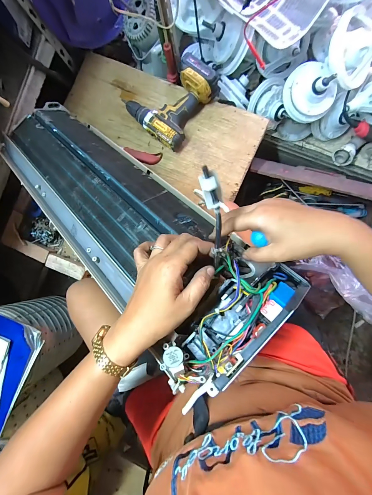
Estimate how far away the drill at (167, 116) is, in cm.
62.4
